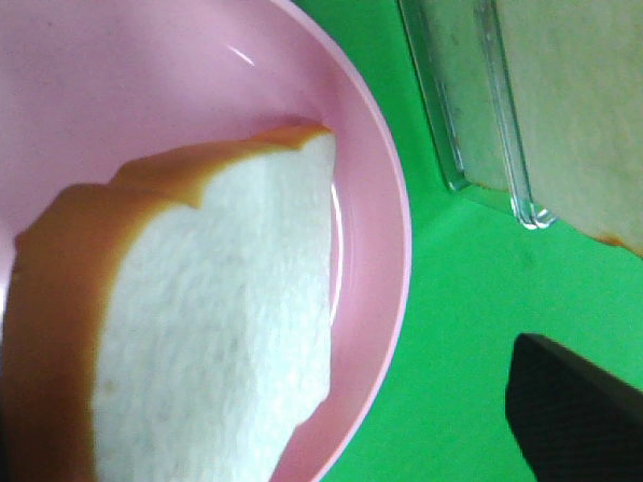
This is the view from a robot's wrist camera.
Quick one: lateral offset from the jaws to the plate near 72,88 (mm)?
64 to the left
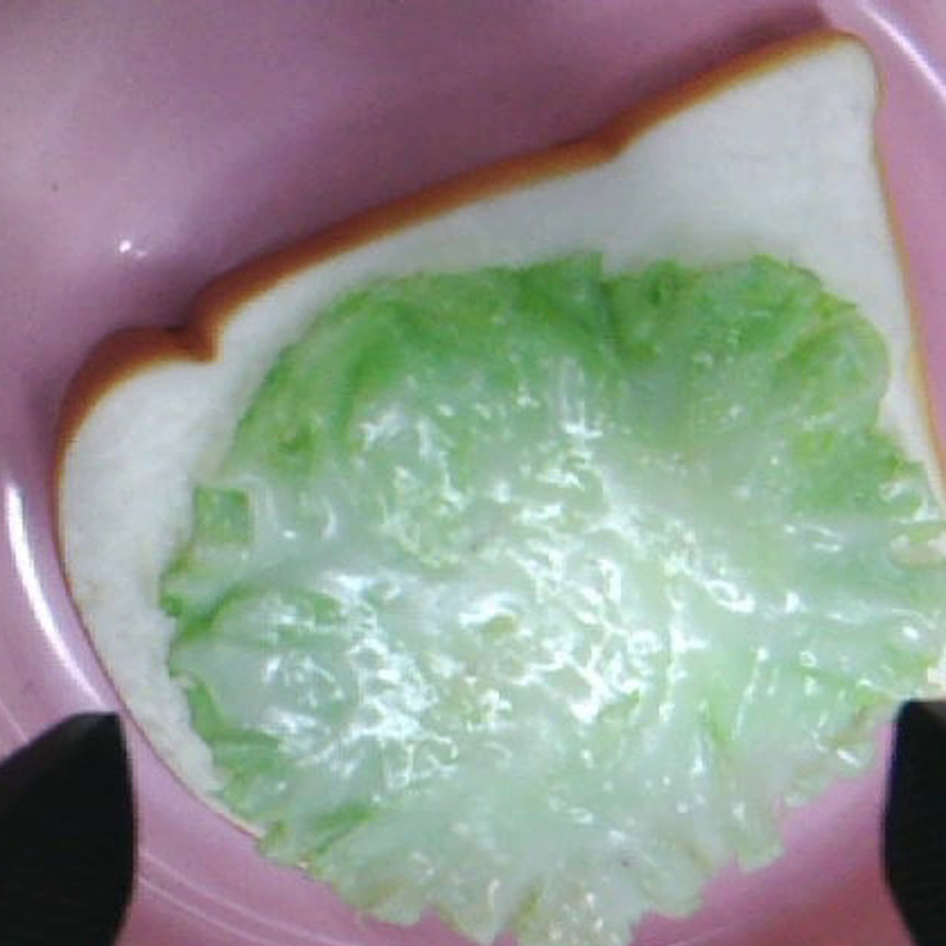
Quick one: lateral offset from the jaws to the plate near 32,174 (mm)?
62 to the left
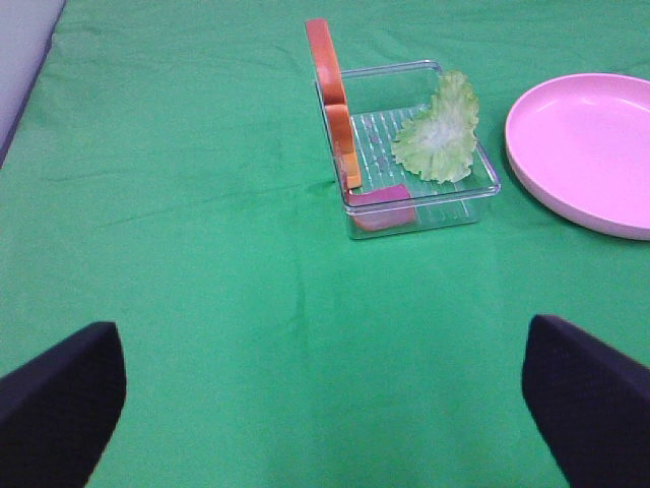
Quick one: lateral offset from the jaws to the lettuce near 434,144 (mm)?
117 to the right
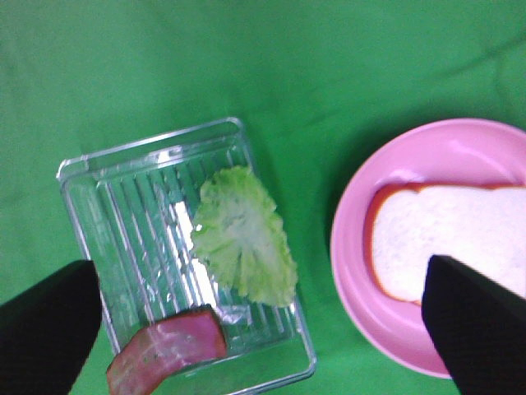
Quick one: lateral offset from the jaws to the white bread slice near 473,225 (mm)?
169 to the right
